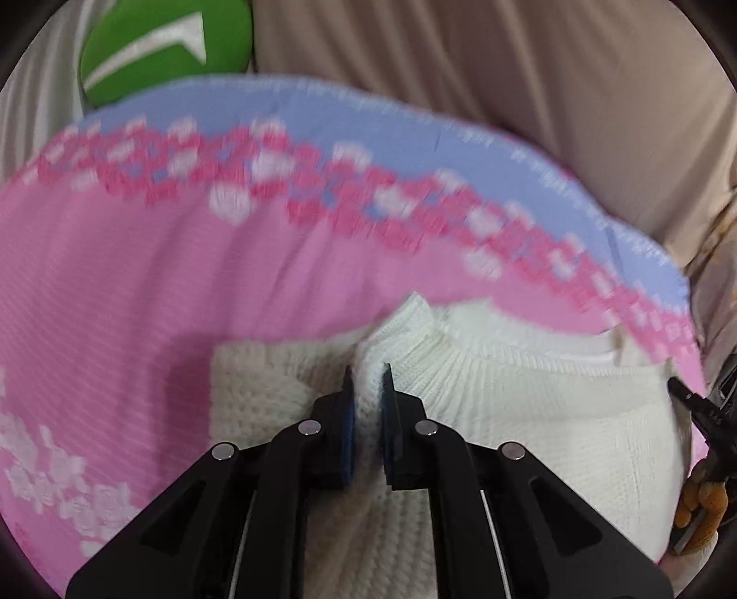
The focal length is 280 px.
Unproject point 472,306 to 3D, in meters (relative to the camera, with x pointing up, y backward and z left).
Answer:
(-0.003, -0.172, -0.067)

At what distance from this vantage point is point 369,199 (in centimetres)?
21.2

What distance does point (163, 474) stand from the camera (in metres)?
0.083

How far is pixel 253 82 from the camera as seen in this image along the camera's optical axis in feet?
0.882

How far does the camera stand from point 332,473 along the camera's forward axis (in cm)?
6.6

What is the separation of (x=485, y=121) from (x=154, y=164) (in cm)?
53.4

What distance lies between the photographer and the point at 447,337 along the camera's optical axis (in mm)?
149

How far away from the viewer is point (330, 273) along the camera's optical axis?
0.165m

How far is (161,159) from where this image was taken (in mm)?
182

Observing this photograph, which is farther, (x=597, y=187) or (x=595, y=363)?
(x=597, y=187)

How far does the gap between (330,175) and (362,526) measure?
0.762 feet

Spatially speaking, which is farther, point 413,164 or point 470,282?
point 413,164

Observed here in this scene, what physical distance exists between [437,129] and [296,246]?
0.854 feet

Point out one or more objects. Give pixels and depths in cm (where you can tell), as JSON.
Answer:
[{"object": "white knit sweater", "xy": [530, 415], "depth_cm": 13.4}, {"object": "green cushion", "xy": [161, 51]}, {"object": "pink cloth", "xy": [138, 300], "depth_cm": 11.9}]

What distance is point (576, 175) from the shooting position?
418 millimetres

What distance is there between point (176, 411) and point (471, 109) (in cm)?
58.1

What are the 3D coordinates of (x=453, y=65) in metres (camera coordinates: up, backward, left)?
(0.393, -0.336, -0.144)

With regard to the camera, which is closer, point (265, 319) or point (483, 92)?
point (265, 319)
